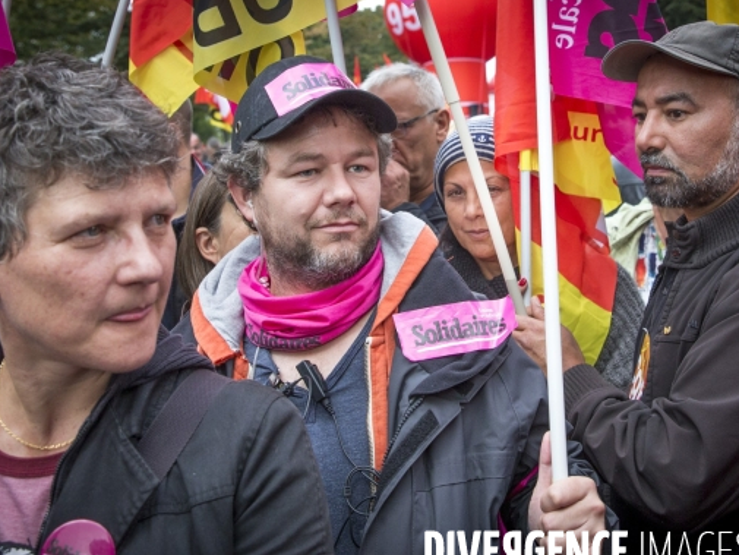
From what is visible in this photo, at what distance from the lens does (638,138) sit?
2840 millimetres

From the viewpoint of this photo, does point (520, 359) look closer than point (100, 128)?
No

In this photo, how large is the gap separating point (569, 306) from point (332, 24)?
1335mm

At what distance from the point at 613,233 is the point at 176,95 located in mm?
3077

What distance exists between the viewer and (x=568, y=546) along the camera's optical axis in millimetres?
2123

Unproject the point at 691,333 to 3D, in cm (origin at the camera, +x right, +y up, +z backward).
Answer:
(89, -15, -249)

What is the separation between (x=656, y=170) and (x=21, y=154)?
1.95m

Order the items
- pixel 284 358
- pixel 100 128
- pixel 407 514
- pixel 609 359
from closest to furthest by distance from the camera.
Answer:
pixel 100 128 < pixel 407 514 < pixel 284 358 < pixel 609 359

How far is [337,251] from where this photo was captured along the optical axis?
249cm

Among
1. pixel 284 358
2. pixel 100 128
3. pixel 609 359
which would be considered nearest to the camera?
pixel 100 128

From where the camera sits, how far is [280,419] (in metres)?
1.69

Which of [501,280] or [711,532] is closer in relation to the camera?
[711,532]

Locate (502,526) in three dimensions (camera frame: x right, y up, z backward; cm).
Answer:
(34, -63, -229)

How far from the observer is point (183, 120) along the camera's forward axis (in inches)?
191

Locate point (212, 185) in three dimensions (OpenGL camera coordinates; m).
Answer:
(-0.70, 0.41, -4.00)

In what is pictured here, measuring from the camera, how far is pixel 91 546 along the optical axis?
1553 millimetres

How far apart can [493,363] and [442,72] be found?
0.96m

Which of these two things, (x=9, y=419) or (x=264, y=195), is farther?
(x=264, y=195)

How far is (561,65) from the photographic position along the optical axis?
3.15m

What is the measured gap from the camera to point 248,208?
9.05ft

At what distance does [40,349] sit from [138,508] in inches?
14.2

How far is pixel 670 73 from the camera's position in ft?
9.10

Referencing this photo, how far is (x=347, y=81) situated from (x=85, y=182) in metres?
1.20
